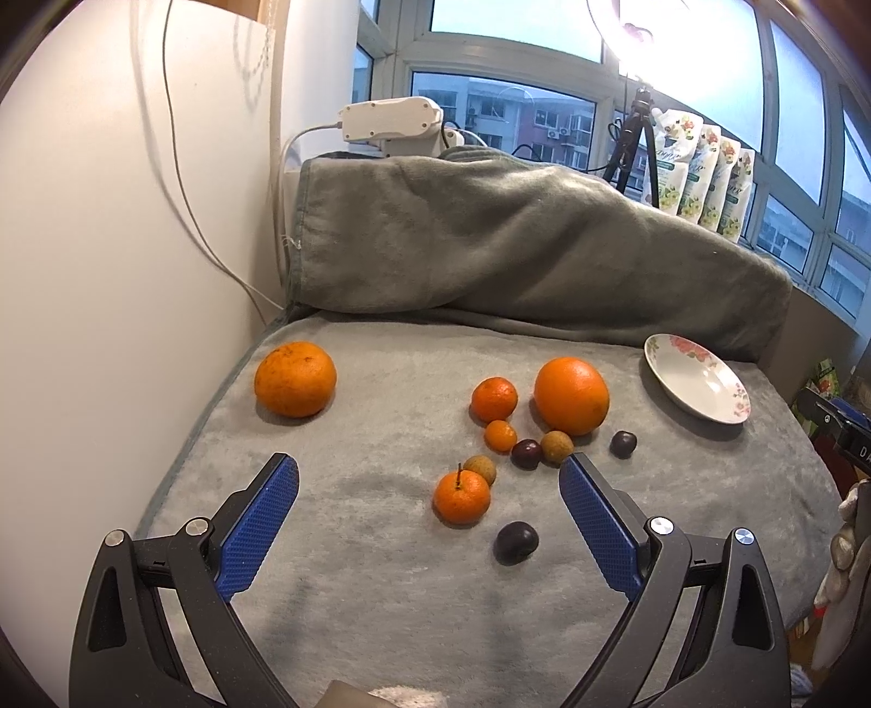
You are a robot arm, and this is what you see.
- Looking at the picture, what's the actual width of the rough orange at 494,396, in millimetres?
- 41 millimetres
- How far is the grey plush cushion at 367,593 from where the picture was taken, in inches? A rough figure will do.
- 6 inches
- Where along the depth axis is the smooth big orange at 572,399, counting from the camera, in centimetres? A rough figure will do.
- 26 centimetres
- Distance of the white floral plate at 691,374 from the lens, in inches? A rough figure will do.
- 14 inches
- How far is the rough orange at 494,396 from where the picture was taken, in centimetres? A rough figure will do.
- 27 centimetres
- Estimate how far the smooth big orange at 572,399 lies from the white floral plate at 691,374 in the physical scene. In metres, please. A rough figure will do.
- 0.26 metres
